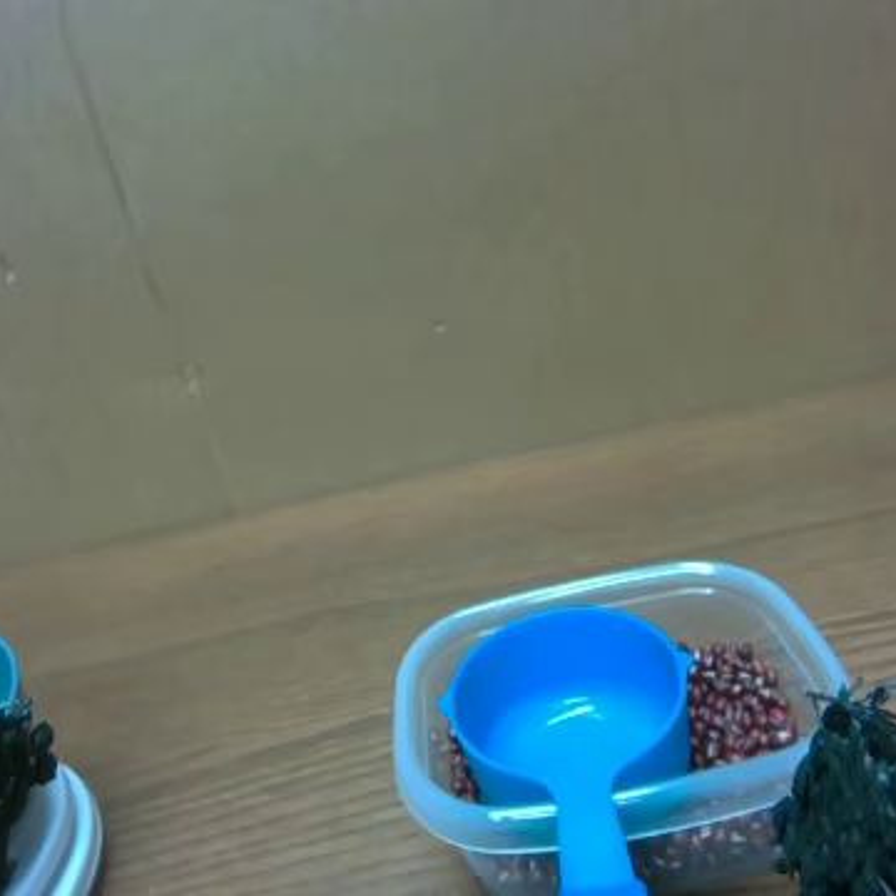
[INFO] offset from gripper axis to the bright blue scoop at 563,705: 5.9 cm to the right, 17.1 cm down.
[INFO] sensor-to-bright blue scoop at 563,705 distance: 34.0 cm.
